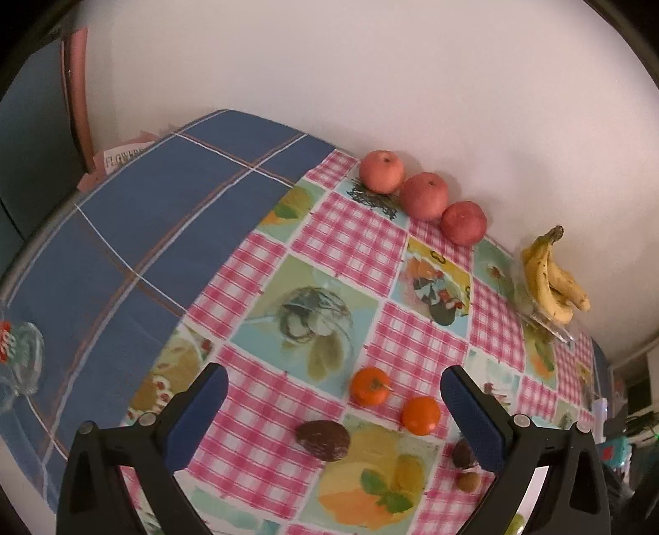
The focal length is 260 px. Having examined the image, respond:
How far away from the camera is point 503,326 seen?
0.31m

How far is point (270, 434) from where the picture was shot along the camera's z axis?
17.4 cm

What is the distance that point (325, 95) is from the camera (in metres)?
0.39

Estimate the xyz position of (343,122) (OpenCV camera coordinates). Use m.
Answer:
(0.025, -0.265, 0.410)

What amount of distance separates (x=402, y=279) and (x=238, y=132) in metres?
0.38

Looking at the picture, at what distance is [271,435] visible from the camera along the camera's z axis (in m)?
0.17

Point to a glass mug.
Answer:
[15,363]

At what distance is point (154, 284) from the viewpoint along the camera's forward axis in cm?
21.6

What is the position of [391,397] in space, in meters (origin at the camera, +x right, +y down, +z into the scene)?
(0.061, 0.125, 0.219)

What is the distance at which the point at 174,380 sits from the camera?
0.575 ft

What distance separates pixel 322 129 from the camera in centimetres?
43.3

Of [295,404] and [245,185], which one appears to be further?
[245,185]

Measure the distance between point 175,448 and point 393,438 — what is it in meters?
0.21

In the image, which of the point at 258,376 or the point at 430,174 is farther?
the point at 430,174

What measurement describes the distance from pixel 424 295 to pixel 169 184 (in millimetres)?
370

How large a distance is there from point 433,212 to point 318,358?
10.58 inches

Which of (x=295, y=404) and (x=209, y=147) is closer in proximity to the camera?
(x=295, y=404)

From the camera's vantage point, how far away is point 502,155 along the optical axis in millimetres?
328
